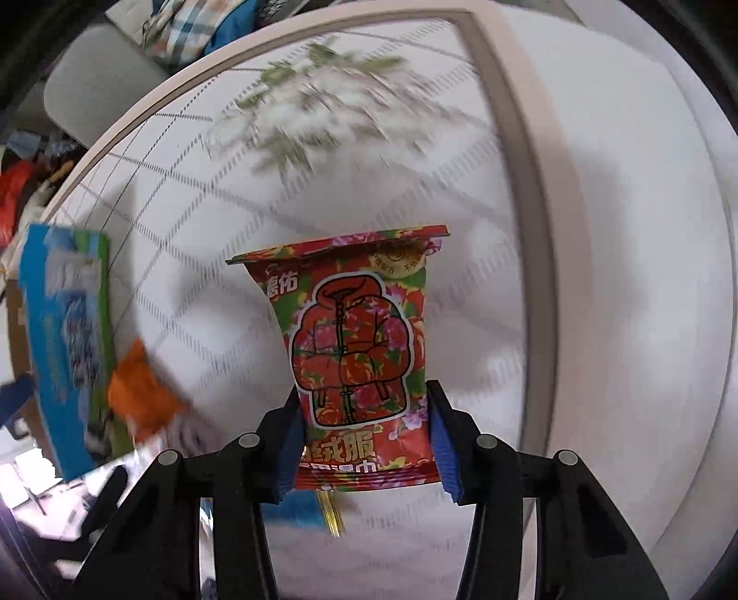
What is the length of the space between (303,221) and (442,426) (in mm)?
148

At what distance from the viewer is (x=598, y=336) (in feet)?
0.48

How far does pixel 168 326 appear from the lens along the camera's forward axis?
21.1 centimetres

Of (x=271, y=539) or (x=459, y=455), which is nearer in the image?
(x=459, y=455)

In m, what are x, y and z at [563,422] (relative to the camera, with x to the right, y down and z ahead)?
(0.140, 0.078, 0.155)

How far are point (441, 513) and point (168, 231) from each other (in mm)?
333

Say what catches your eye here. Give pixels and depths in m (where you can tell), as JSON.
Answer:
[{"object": "red floral wet-wipe pack", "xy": [354, 341], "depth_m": 0.101}, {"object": "orange packet", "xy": [138, 392]}, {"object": "white patterned bed cover", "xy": [222, 259]}]

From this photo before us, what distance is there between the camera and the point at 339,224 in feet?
0.57

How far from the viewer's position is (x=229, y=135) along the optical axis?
18.2 centimetres

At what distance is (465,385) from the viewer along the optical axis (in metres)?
0.17

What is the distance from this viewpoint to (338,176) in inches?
6.68

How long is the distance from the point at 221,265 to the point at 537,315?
0.728 ft

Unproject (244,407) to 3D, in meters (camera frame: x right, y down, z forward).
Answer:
(-0.096, 0.074, 0.201)

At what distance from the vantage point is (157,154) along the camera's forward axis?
7.88 inches

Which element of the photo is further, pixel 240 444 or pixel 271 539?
pixel 271 539

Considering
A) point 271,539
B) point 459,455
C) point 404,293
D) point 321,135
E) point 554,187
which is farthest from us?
point 271,539

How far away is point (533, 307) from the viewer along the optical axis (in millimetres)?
154

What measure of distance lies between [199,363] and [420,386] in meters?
0.19
